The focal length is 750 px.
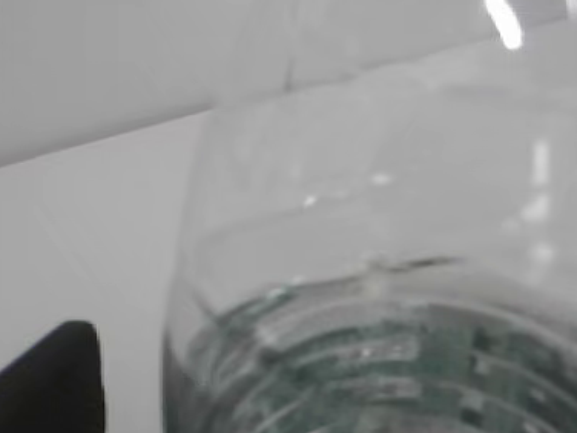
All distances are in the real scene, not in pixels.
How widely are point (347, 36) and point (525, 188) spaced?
17.0 cm

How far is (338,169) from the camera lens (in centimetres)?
34.9

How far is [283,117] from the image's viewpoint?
40.2 centimetres

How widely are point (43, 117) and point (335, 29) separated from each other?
0.181 metres

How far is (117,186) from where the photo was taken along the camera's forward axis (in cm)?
33.2

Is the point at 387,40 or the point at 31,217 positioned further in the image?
the point at 387,40

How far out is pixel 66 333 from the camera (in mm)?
115

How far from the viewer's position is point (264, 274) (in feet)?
0.902

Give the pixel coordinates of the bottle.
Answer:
(453, 317)

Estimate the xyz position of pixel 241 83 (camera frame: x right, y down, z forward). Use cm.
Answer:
(-2.7, -7.6, 42.7)

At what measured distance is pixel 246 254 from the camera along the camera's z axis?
28.6cm

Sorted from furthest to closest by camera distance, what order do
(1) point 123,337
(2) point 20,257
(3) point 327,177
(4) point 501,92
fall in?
(4) point 501,92 > (3) point 327,177 > (2) point 20,257 > (1) point 123,337

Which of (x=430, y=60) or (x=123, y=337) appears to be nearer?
(x=123, y=337)

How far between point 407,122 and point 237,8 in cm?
11.2

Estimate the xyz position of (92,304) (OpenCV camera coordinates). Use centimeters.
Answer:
(-6.5, 2.9, 25.8)

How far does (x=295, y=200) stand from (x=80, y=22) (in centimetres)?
13.3

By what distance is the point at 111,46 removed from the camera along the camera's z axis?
0.367 m

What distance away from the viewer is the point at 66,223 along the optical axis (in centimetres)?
30.5
